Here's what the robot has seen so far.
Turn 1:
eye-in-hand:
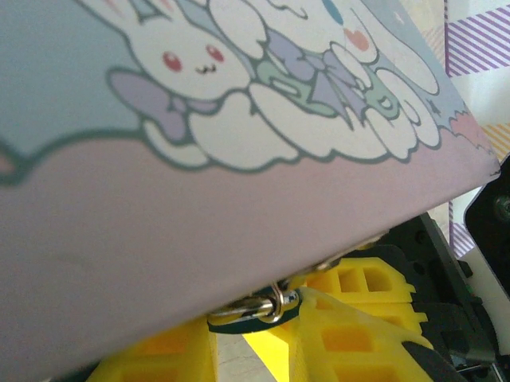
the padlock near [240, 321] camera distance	7.7 centimetres
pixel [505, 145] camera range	50.8 centimetres
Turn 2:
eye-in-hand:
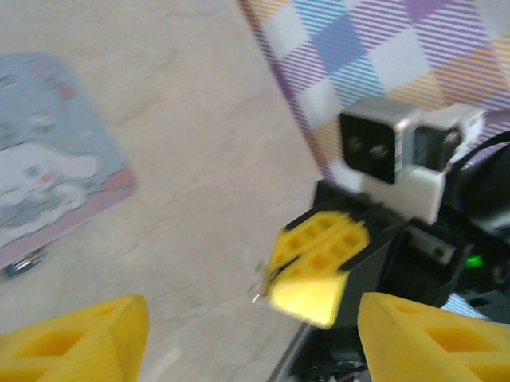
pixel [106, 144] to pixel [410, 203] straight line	22.9 centimetres
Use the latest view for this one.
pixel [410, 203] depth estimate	19.0 centimetres
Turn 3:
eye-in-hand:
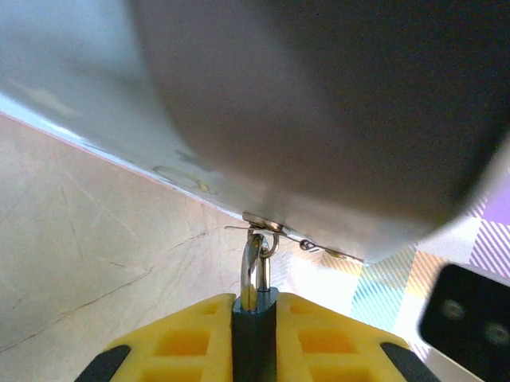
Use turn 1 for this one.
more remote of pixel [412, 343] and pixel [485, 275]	Pixel [485, 275]
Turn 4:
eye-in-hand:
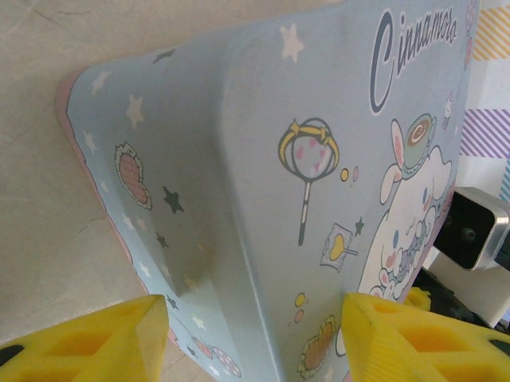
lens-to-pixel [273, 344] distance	6.7 centimetres
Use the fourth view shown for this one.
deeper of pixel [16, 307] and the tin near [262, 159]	Pixel [16, 307]
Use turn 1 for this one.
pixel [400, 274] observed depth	12.8 centimetres
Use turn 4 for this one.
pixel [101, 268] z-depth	11.1 centimetres
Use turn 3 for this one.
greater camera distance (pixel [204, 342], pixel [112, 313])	Pixel [112, 313]
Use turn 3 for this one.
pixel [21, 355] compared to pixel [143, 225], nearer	Pixel [21, 355]
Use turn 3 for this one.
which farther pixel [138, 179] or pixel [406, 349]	Pixel [138, 179]
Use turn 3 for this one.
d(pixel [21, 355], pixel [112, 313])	2.9 centimetres
